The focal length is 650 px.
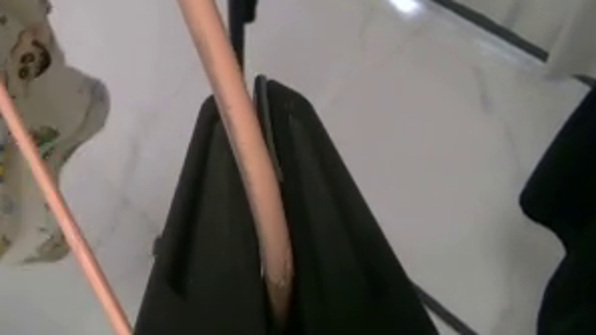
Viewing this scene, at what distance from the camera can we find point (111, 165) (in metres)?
1.302

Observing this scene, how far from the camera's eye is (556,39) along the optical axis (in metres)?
1.516

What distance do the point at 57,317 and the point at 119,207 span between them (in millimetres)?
242

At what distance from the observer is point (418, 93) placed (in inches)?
58.69

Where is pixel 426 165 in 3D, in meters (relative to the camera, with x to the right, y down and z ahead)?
(0.255, -0.007, 1.384)

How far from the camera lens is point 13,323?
3.598ft

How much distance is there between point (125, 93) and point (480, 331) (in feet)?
2.790

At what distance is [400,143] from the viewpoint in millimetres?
1412

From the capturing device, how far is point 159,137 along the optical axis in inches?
53.44

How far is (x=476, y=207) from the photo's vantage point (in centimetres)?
133.8

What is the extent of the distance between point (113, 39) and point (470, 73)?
834 millimetres

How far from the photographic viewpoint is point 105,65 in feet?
4.759

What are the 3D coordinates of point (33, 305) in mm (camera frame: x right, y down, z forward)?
(-472, 249, 1120)

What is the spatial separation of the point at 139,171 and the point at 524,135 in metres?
0.811

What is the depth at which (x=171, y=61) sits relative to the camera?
1.484 metres

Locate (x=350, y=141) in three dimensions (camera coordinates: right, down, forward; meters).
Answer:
(0.104, -0.057, 1.400)
